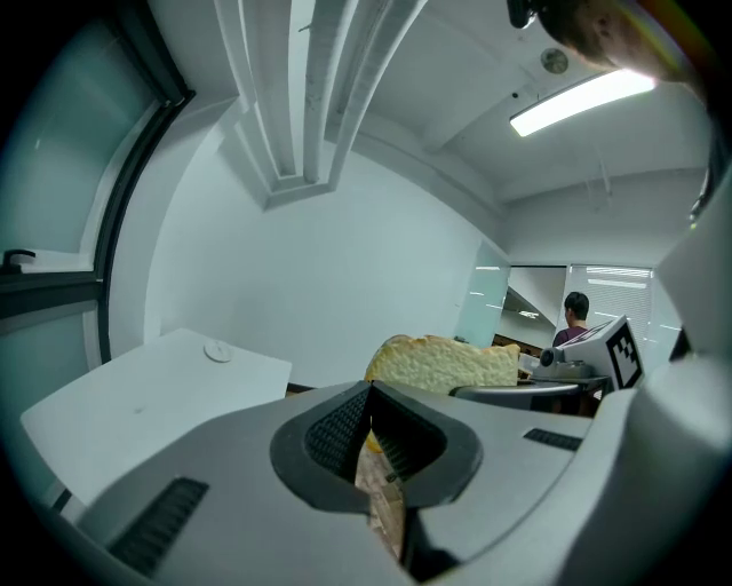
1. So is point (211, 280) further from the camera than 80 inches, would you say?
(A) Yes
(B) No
B
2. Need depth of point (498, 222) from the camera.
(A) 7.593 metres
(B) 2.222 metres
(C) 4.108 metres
B
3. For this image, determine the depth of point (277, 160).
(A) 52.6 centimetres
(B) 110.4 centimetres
B
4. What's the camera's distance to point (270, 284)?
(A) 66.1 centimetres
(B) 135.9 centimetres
B
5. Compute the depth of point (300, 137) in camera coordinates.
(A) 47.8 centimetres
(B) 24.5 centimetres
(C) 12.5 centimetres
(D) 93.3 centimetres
D
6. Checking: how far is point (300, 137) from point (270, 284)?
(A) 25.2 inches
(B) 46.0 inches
B
